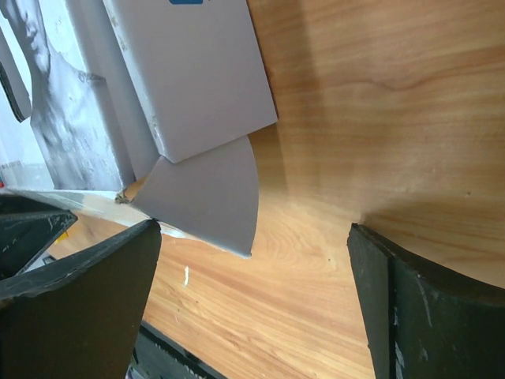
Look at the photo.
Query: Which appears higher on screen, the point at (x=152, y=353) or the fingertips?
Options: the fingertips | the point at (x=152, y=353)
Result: the fingertips
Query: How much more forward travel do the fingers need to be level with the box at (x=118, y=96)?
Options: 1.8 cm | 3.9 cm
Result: 1.8 cm
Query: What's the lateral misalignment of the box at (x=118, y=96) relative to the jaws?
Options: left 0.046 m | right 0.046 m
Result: left 0.046 m
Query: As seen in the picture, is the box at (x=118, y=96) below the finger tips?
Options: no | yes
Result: no
